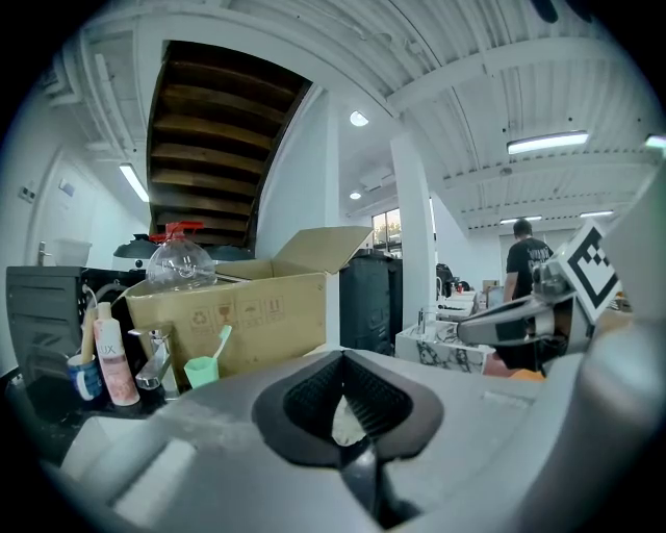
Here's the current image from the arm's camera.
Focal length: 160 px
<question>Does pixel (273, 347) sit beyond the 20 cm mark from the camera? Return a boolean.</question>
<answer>true</answer>
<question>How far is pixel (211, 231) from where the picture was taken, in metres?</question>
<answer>about 1.731 m</answer>
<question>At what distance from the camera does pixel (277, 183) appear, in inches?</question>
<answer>about 59.8 in</answer>
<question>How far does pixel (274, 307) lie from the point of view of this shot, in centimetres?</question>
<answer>about 38.3 cm</answer>
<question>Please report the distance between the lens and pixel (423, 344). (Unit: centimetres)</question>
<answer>about 67.9 cm</answer>
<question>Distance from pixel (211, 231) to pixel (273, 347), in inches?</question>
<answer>about 84.6 in</answer>
